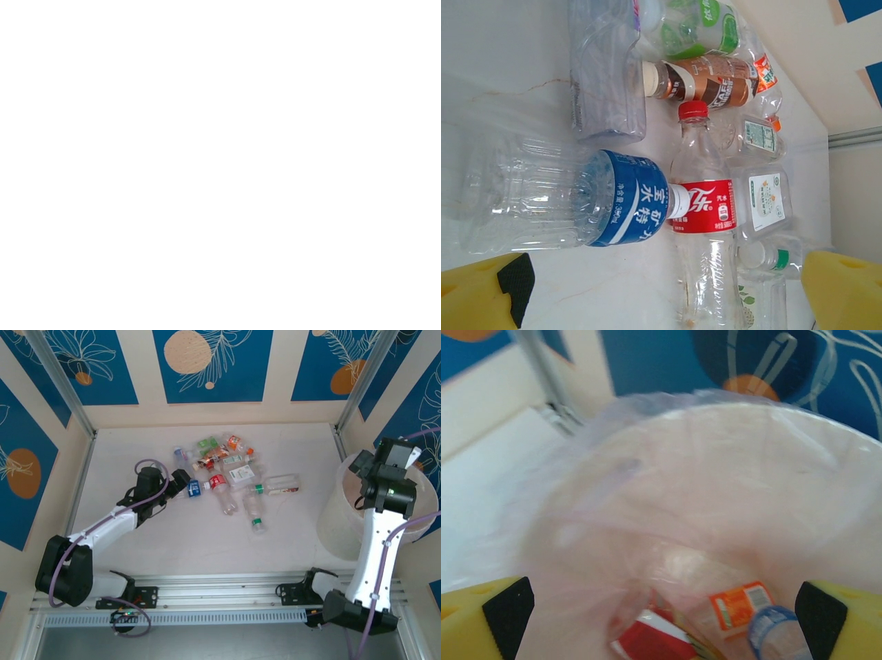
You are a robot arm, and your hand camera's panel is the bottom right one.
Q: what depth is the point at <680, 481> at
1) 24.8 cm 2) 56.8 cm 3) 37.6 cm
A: 1)
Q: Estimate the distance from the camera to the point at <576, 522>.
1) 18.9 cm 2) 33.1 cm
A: 1)
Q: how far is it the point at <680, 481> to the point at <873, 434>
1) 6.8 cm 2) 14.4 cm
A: 2)
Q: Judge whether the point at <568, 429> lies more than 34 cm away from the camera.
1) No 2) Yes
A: 2)
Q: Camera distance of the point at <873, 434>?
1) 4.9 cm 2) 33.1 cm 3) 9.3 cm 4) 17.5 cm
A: 4)
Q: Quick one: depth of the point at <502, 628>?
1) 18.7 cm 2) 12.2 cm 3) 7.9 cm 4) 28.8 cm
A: 3)
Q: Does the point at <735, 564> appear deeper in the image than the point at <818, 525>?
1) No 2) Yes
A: 2)
